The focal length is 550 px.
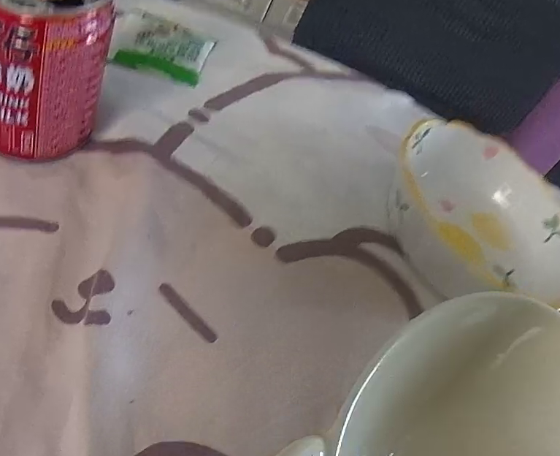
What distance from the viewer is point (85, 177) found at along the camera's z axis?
0.900ft

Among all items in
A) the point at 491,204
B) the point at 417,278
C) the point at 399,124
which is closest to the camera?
the point at 417,278

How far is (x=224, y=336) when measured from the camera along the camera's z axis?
0.244 m

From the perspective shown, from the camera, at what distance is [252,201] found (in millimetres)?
305

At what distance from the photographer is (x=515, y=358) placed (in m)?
0.192

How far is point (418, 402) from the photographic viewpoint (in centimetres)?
17.7

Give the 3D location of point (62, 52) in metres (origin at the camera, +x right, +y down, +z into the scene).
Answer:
(-0.097, -0.085, 0.227)

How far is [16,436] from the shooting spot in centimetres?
18.2

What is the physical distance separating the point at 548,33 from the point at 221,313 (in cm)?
70.7

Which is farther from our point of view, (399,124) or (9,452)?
(399,124)

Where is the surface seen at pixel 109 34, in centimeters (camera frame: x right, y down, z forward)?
(-8.2, -9.9, 25.0)

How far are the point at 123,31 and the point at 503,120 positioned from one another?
2.174ft

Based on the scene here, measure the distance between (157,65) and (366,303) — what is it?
0.696 ft

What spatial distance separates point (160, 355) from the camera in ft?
0.742

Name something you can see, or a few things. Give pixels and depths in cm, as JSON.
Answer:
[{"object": "red milk can", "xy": [47, 73], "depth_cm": 23.1}, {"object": "cream bowl", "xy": [499, 438], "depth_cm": 18.6}, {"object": "small green packet", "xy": [163, 47], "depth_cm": 36.7}]

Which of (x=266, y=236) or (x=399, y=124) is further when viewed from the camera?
(x=399, y=124)

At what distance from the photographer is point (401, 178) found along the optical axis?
308 millimetres
